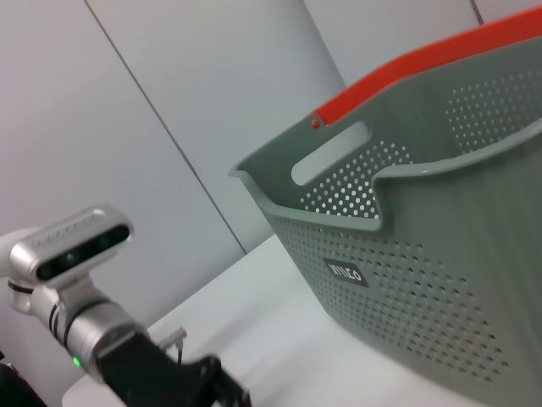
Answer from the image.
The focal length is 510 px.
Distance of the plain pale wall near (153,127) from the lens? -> Approximately 33.5 in
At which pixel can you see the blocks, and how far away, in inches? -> Not in frame
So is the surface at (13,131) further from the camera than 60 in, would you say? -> Nope
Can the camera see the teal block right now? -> Nope
